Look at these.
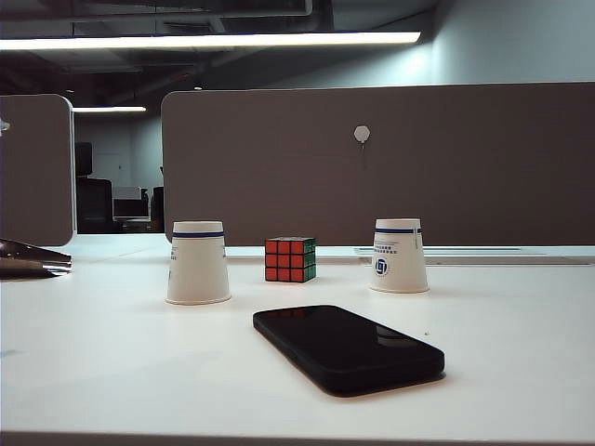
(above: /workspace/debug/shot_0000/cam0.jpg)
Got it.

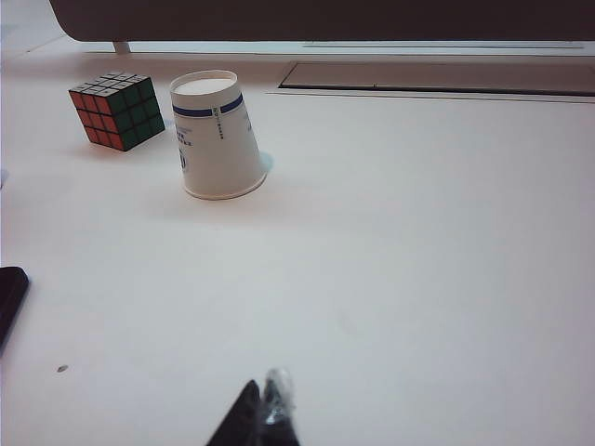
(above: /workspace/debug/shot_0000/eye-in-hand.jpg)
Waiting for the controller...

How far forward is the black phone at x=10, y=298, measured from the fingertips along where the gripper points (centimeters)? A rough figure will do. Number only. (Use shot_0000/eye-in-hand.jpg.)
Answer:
14
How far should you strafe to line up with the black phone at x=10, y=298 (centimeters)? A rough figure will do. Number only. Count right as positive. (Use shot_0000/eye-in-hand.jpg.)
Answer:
-18
